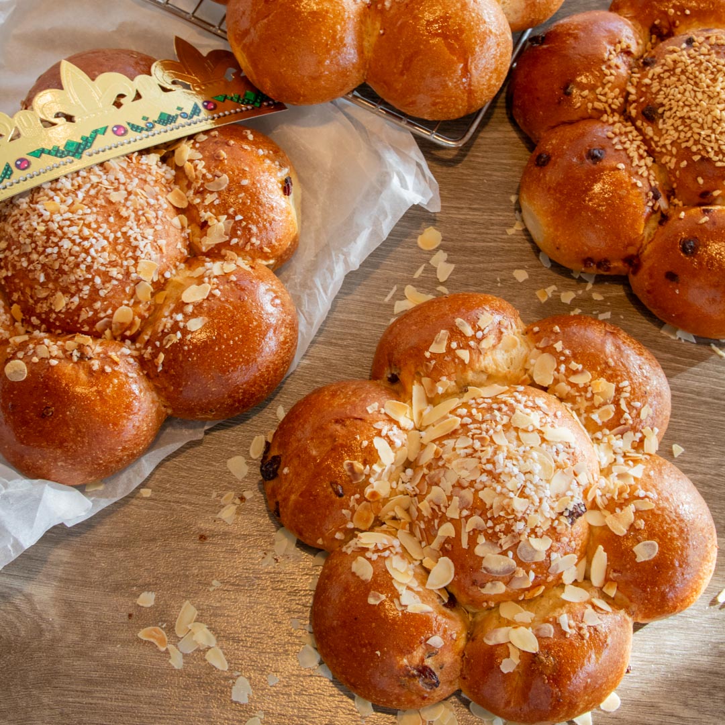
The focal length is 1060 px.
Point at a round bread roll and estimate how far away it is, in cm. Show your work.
Location: (507, 495)
Endpoints: (486, 606), (529, 389)
Apparent size = √((529 - 486)² + (606 - 389)²) = 221 px
Physical size ≈ 10.0 cm
Depth = focal length · physical size / apparent size = 1060 · 10.0 / 221 = 48.0 cm
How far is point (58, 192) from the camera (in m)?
0.503
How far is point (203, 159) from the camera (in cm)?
52.8
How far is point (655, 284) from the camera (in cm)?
53.8
